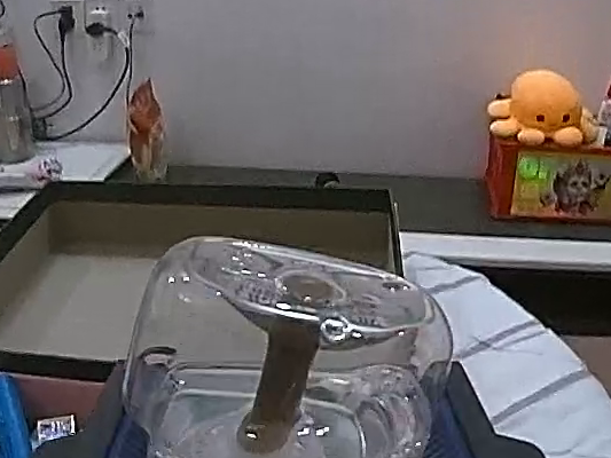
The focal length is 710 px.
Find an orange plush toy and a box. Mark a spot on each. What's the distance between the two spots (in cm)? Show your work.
Orange plush toy: pixel (541, 109), depth ≈ 124.5 cm
Box: pixel (586, 187), depth ≈ 127.3 cm
Difference across the image ≈ 17.7 cm
Depth difference = 127.3 - 124.5 = 2.8 cm
Straight-line distance = √(difference across the image² + depth difference²) = √(17.7² + 2.8²) = 17.9 cm
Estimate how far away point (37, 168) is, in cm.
146.1
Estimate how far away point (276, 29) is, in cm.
146.8
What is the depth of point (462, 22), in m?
1.403
